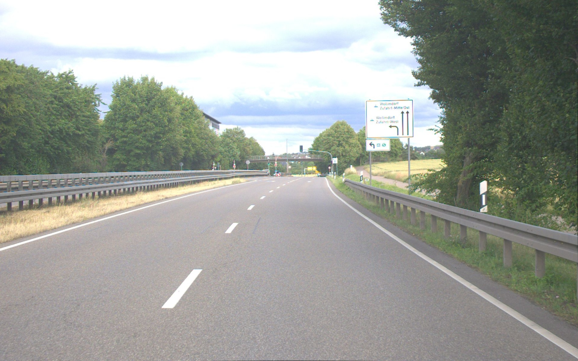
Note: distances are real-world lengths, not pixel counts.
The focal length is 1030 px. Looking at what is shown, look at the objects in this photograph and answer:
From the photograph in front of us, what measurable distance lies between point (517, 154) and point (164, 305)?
20.0 m

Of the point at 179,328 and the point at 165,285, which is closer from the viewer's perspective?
the point at 179,328

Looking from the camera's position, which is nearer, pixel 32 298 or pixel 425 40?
pixel 32 298

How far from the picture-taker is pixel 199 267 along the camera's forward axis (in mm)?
15175

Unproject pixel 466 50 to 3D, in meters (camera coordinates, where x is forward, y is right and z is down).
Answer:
(31.96, 5.55, -3.90)

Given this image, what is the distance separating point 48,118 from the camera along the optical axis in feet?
247

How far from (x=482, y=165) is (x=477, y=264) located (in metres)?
13.5

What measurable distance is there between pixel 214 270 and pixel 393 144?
3995 cm

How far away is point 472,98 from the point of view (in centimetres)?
3440

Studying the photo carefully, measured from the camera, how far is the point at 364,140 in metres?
54.3

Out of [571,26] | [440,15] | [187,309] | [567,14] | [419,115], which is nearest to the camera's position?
[187,309]

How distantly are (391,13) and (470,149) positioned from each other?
5.77 meters

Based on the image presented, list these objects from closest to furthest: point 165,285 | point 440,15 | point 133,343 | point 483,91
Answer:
point 133,343 < point 165,285 < point 440,15 < point 483,91

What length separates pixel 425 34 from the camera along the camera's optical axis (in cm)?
3284

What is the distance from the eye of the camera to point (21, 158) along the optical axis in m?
74.1

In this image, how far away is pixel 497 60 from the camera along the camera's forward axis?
34.5 metres

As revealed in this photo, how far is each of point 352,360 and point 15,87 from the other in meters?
59.7

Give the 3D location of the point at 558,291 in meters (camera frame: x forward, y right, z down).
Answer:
(13.27, 3.49, 1.46)

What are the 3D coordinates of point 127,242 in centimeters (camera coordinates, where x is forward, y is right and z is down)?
(1934, -299, 123)

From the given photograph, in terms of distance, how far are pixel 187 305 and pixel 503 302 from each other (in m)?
3.51

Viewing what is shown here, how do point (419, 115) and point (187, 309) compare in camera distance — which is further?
point (419, 115)

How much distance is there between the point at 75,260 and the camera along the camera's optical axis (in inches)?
629

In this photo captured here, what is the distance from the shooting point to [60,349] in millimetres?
8472
